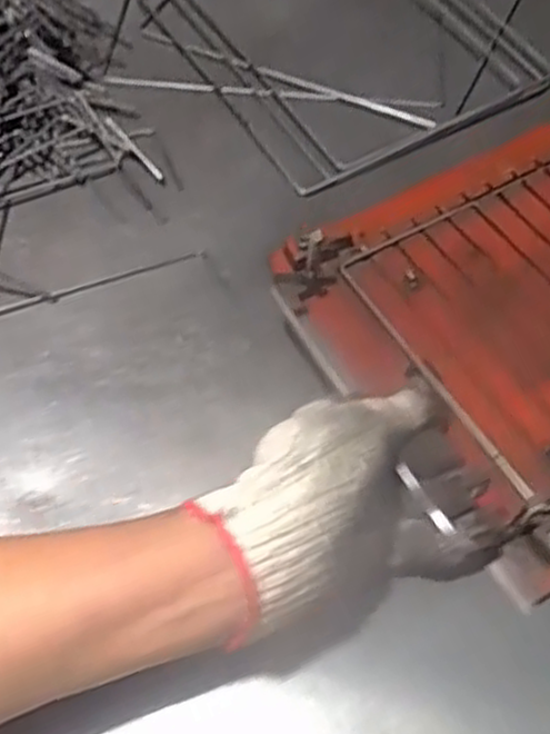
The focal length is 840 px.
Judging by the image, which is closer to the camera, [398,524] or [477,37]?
[398,524]

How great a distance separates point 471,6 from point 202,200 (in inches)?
11.34

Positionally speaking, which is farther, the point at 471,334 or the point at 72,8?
the point at 72,8

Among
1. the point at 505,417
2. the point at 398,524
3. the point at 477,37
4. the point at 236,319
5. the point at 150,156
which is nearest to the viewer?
the point at 398,524

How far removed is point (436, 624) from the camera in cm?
40.0

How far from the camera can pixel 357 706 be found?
382mm

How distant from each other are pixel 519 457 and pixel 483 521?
0.192 ft

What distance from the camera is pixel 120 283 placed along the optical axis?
0.509 meters

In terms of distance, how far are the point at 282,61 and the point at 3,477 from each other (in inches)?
14.35

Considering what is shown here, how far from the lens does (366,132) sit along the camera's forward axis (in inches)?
22.57

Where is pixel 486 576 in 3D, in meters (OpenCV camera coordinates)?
(0.103, 0.103, 0.412)

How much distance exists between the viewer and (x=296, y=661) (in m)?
0.391

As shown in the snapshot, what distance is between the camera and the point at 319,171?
0.551 meters

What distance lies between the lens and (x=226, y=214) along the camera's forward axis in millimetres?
533

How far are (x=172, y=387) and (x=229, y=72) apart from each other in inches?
10.10

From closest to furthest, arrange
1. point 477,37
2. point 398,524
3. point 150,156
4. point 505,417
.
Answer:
point 398,524 < point 505,417 < point 150,156 < point 477,37

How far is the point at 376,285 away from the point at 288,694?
23.5 centimetres

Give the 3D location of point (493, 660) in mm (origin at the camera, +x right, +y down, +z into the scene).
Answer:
(102, 137, 392)

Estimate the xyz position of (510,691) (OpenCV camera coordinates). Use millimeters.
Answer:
(108, 149, 386)

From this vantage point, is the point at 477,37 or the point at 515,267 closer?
the point at 515,267

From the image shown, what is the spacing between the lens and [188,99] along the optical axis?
1.955 feet

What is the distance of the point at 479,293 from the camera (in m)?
0.504

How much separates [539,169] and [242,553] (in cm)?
35.4
